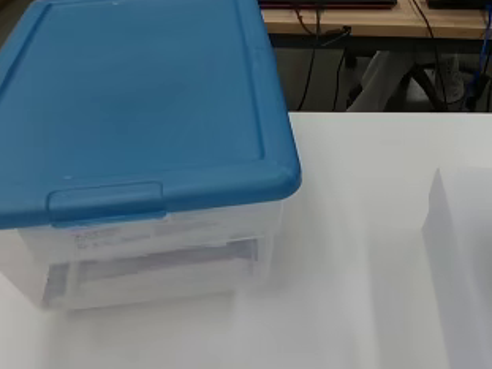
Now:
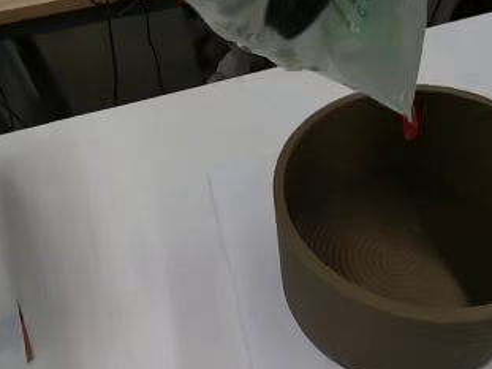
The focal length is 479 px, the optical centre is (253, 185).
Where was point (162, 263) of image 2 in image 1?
[364, 236]
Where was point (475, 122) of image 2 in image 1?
out of view
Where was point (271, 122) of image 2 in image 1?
[471, 155]
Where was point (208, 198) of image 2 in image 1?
[407, 199]
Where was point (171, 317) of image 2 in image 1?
[369, 277]
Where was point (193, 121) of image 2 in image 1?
[400, 137]
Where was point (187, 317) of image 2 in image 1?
[382, 281]
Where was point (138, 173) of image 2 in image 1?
[348, 165]
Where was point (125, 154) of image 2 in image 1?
[339, 148]
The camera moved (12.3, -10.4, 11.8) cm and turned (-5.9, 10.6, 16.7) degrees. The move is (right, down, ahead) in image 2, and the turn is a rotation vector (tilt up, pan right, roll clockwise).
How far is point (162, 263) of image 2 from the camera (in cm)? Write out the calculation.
Match in image 1: (364, 236)
Lens distortion: small
Corrected for the turn = (364, 236) rotated by (5.9, -10.6, -16.7) degrees = (277, 166)
Shift in x = 277 - 162 = 115 px
Pixels from centre = 277 - 253 = 24 px
Depth = (focal length · move right - pixels from centre · move ahead) / shift = (479 · 12.3 - 24 · 11.8) / 115 = (5891.7 - 283.2) / 115 = 5608.5 / 115 = 48.8 cm
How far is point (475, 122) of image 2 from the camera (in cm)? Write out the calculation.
Match in image 1: out of view, so can't triangulate
Estimated depth ≈ 33.7 cm
